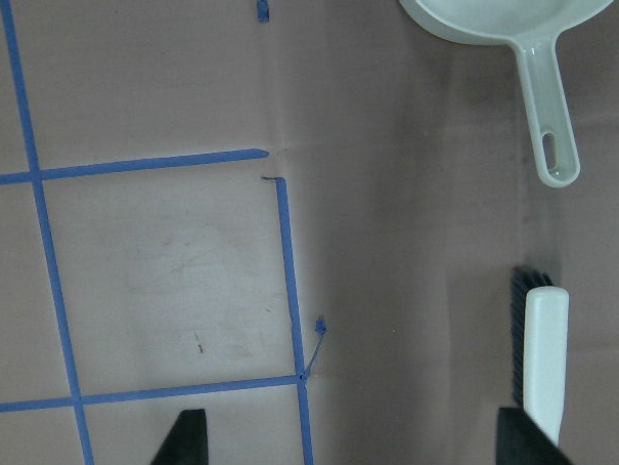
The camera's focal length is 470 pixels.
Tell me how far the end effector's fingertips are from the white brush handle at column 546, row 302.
337 mm
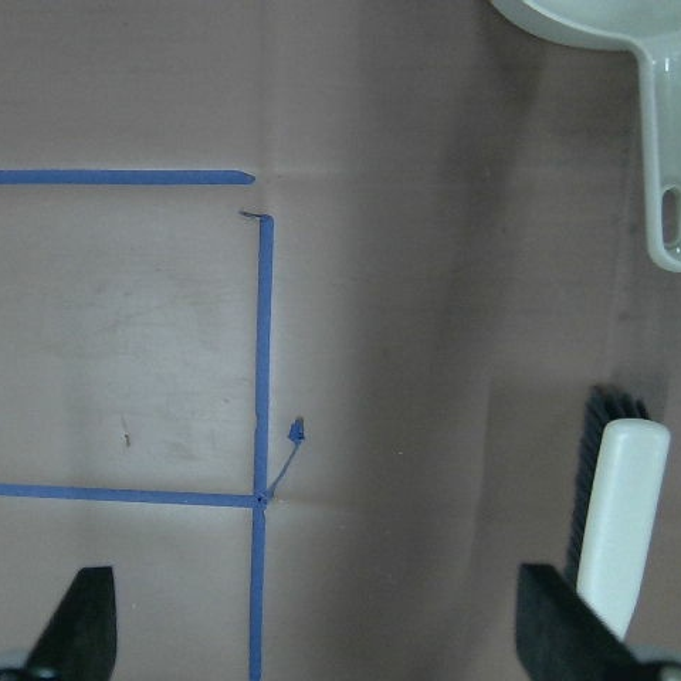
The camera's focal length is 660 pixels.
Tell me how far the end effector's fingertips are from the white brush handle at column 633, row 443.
318 mm
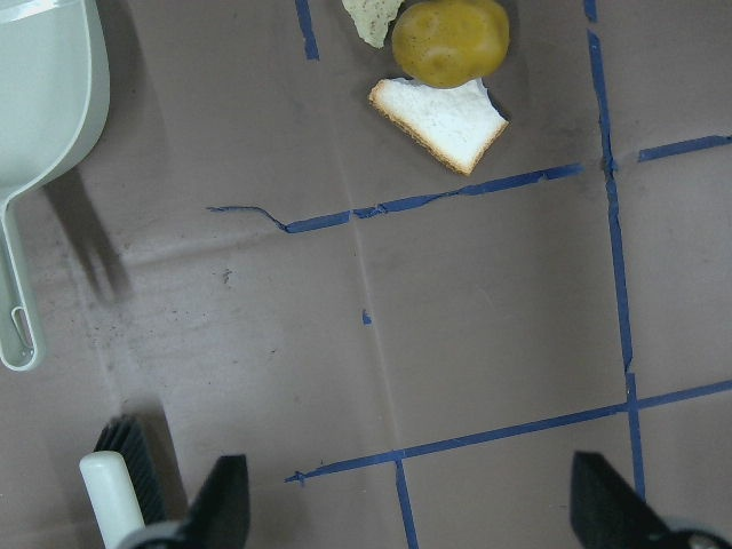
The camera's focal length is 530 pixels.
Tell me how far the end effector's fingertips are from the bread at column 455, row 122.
349 mm
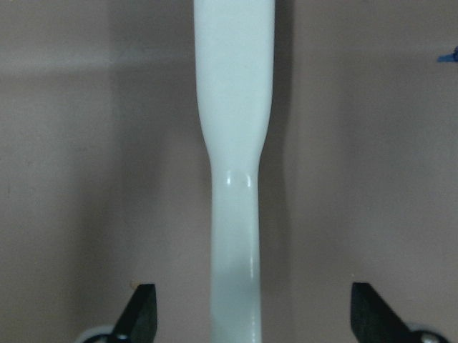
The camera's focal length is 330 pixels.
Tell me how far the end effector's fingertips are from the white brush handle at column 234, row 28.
125 mm
